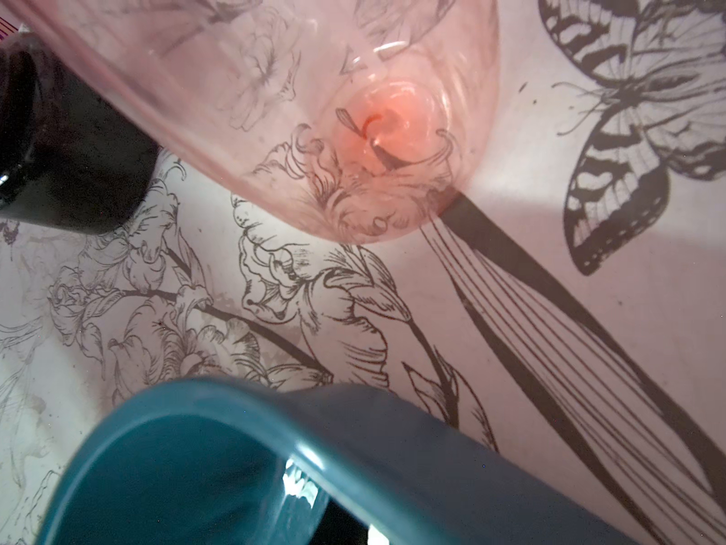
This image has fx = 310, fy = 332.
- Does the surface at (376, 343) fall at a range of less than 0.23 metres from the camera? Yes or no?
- Yes
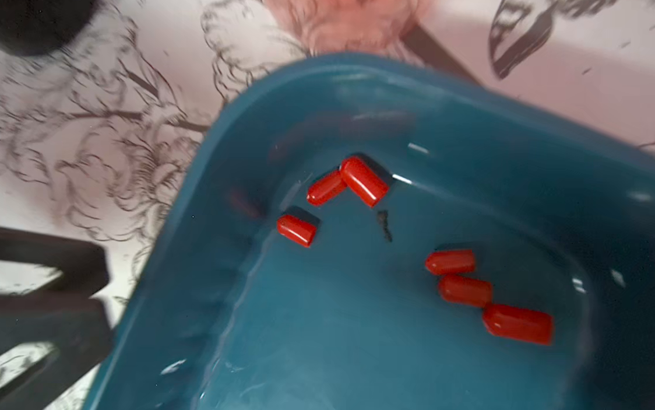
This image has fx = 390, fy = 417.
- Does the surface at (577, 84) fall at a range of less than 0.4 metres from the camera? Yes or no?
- Yes
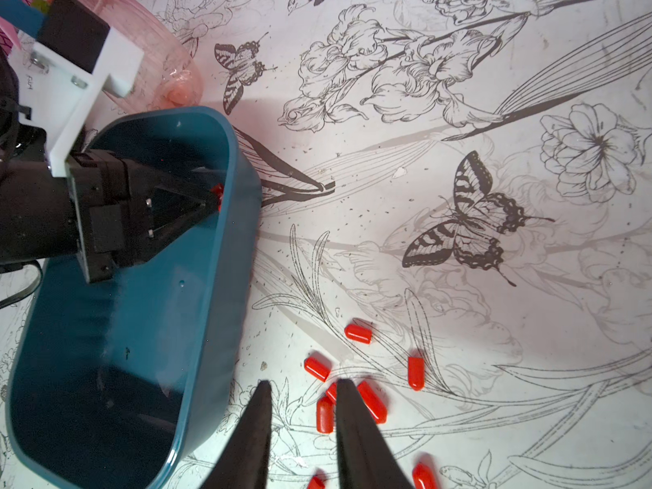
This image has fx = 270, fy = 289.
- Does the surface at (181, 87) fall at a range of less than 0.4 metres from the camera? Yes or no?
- Yes
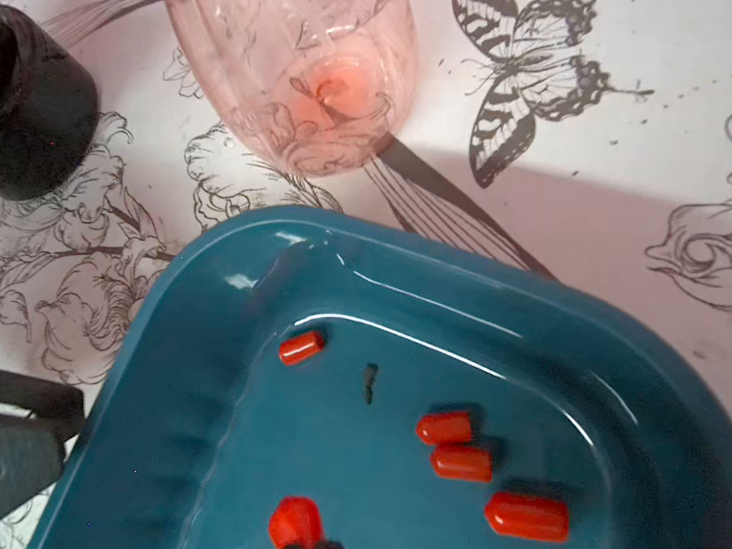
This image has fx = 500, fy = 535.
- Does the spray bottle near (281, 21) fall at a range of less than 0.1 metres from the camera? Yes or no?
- No
